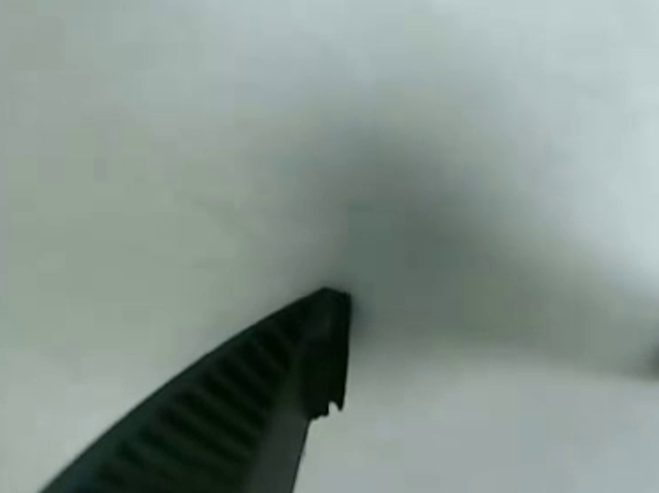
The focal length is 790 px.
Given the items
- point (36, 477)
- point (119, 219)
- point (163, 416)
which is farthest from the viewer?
point (36, 477)

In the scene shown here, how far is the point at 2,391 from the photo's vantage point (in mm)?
164

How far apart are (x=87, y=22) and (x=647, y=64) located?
0.262ft

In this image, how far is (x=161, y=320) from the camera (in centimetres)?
14.7

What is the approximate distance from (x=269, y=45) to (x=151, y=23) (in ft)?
0.056

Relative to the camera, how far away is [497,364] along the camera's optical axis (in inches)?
5.58

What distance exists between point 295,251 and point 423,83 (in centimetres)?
3.7

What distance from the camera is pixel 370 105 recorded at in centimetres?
11.7

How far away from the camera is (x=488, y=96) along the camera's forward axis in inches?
4.48

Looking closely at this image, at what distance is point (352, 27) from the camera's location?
0.111 m

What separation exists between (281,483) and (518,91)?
0.210ft

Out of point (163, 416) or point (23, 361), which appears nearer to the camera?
point (163, 416)

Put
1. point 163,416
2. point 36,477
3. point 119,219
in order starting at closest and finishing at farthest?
point 163,416 < point 119,219 < point 36,477

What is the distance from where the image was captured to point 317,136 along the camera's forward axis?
122mm

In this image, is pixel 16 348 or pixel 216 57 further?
pixel 16 348

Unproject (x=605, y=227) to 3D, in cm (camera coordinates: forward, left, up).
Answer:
(12.3, -4.3, 0.3)

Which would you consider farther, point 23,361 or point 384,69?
point 23,361

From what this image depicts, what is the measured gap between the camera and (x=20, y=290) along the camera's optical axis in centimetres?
14.8

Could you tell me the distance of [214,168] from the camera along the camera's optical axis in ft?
0.418

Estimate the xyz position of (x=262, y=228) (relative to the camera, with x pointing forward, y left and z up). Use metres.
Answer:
(0.133, 0.011, 0.003)

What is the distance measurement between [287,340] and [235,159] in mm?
30

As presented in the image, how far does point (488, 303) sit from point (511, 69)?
0.042 m

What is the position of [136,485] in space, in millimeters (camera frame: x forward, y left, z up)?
(92, 21, -26)
